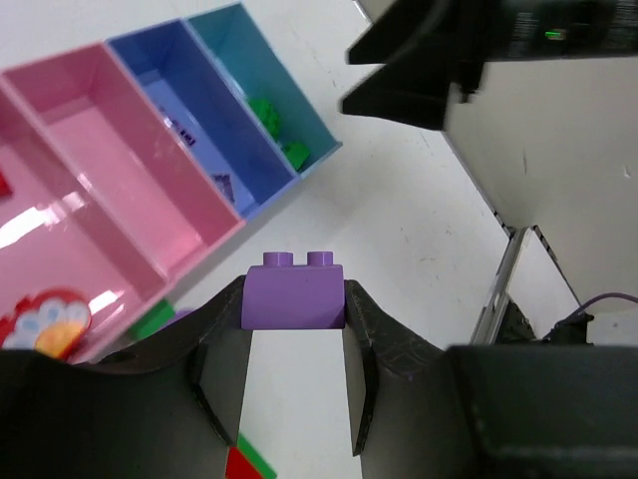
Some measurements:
Prompt: would the purple brick at x=286, y=296 be more than 0.86 cm across
Reply YES or NO.
Response: YES

Prompt: What is the maximum extent of the purple brick at x=286, y=296? Give it in cm. Number only.
Response: 3

Prompt: Along the viewing direction, how far away is the dark blue bin at x=169, y=62? Give it in cm. Number only.
Response: 36

